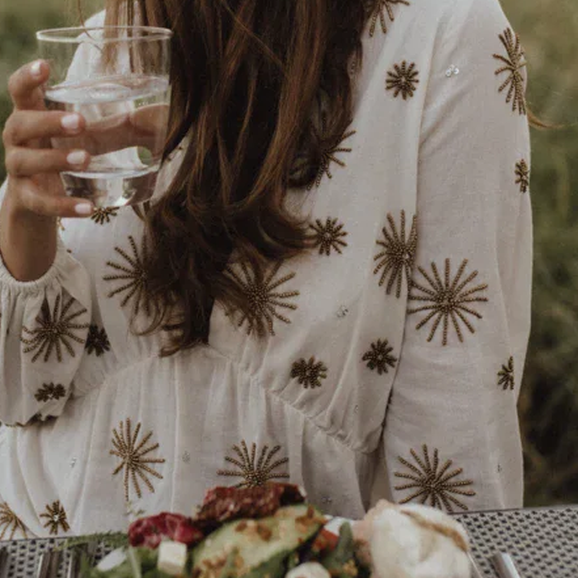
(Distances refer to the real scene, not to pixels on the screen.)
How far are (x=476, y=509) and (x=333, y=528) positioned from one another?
0.42 m

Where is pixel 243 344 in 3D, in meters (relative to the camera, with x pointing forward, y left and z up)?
(1.33, 0.05, -0.07)

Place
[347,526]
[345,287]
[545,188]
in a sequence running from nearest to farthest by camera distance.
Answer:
1. [347,526]
2. [345,287]
3. [545,188]

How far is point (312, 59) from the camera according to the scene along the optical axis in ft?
4.28

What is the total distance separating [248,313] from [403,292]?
19 centimetres

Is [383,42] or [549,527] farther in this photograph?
[383,42]

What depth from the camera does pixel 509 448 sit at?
136 centimetres

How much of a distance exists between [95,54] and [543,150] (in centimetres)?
240

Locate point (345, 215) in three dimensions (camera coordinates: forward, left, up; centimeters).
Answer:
(131, -7, 9)

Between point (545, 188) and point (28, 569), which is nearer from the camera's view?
point (28, 569)

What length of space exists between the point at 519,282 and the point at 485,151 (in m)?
0.17

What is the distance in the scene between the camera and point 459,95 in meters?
1.33

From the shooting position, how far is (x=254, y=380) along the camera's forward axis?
4.37ft

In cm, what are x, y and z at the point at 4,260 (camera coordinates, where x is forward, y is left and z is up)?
(128, 33, 3)

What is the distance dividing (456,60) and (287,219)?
0.91ft

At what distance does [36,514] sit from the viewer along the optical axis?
140 cm

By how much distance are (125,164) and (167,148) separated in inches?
7.4

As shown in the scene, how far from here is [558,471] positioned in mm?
2535

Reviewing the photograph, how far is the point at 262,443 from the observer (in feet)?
4.35

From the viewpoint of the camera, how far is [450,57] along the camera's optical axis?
1343 millimetres

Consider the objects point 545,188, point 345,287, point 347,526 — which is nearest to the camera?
point 347,526

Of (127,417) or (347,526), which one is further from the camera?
(127,417)

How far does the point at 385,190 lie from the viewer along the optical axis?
4.33ft
